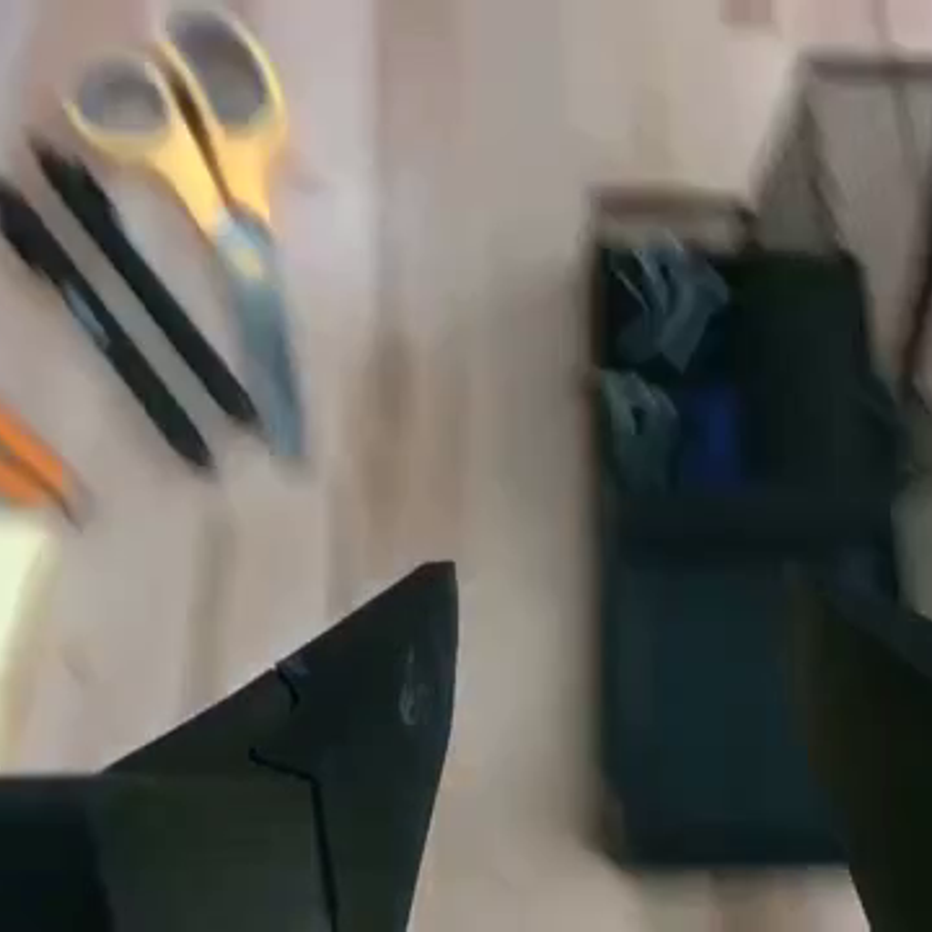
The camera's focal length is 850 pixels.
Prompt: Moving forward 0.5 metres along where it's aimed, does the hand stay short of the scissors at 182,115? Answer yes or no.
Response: No

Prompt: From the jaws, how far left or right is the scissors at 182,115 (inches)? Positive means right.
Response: -6.0

